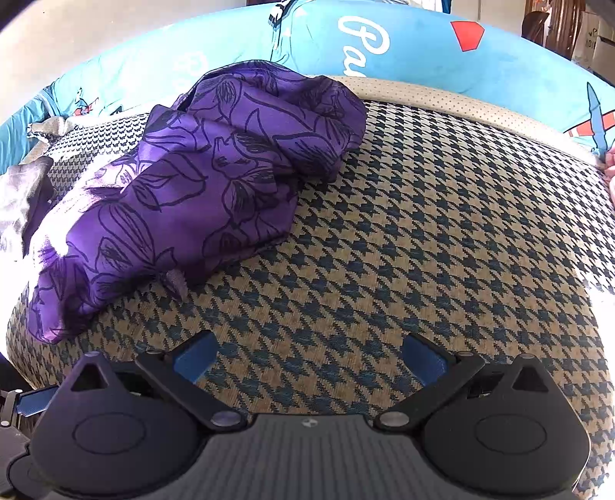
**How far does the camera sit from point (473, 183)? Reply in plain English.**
Point (473, 183) sits 268 mm from the camera.

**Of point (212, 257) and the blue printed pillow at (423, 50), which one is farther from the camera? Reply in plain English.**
Of the two, the blue printed pillow at (423, 50) and point (212, 257), the farther is the blue printed pillow at (423, 50).

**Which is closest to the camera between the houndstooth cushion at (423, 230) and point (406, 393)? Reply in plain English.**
From the camera's viewpoint, the closer of the houndstooth cushion at (423, 230) and point (406, 393) is point (406, 393).

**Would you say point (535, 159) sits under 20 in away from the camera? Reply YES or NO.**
YES

